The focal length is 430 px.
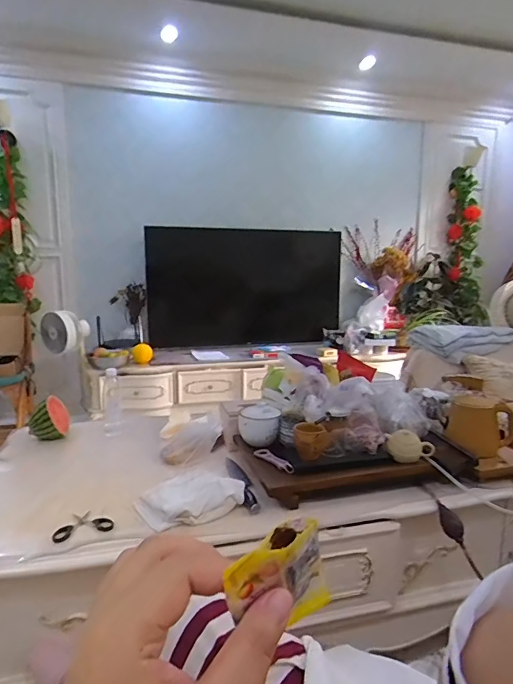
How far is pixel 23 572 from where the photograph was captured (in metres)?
0.835

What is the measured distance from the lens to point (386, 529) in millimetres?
1034

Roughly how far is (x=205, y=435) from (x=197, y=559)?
1076 millimetres

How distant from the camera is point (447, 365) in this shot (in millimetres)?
2226

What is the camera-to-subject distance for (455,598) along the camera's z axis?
3.678 feet

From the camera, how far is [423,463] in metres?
1.130

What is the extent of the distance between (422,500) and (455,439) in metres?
0.291

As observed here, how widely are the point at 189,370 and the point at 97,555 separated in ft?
6.854

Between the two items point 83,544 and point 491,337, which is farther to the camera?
point 491,337

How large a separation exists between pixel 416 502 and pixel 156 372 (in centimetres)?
213.9

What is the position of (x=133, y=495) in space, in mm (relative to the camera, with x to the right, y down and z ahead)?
(-308, 385, 1084)

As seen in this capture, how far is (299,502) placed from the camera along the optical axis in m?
1.013

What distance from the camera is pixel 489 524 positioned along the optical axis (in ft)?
4.026

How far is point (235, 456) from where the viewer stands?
4.262ft

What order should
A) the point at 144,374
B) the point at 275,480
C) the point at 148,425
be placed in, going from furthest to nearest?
1. the point at 144,374
2. the point at 148,425
3. the point at 275,480

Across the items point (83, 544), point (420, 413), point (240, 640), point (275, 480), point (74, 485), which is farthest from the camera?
point (420, 413)

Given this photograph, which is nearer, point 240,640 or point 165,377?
point 240,640

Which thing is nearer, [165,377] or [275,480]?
[275,480]

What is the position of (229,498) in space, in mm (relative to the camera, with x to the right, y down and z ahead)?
(-60, 354, 977)

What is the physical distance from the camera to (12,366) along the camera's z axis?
2568mm

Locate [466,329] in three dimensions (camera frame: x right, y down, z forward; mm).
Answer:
(1137, -67, 2342)

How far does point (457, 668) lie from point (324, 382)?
1.131 metres

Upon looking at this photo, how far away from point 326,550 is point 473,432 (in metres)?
0.570
